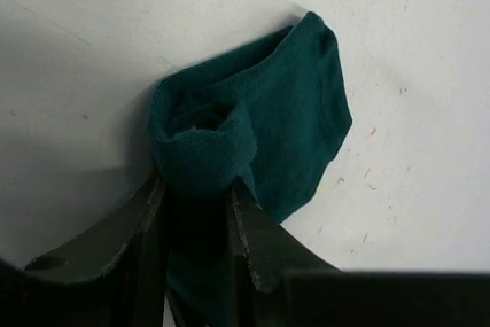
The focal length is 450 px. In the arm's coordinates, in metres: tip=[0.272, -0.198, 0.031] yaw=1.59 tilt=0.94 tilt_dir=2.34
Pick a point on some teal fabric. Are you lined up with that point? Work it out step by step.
Teal fabric: pixel (258, 114)
Going straight down, the gripper lands at: (157, 163)
Error right in the image ≈ 0.037 m
Error up in the image ≈ 0.014 m
Image right, in the arm's axes = (cos(yaw), sin(yaw)) = (cos(1.59), sin(1.59)) = (-0.019, 1.000)
Image up, in the arm's axes = (-sin(yaw), cos(yaw)) = (-1.000, -0.019)
Move = error right · image right + error up · image up = 0.037 · (-0.019, 1.000) + 0.014 · (-1.000, -0.019) = (-0.015, 0.037) m
Goal = tip + move = (0.272, -0.198) + (-0.015, 0.037) = (0.257, -0.161) m
Distance to move = √((-0.015)² + 0.037²) = 0.040 m
Lined up (within 0.02 m)? 0.040 ≥ 0.02, so no
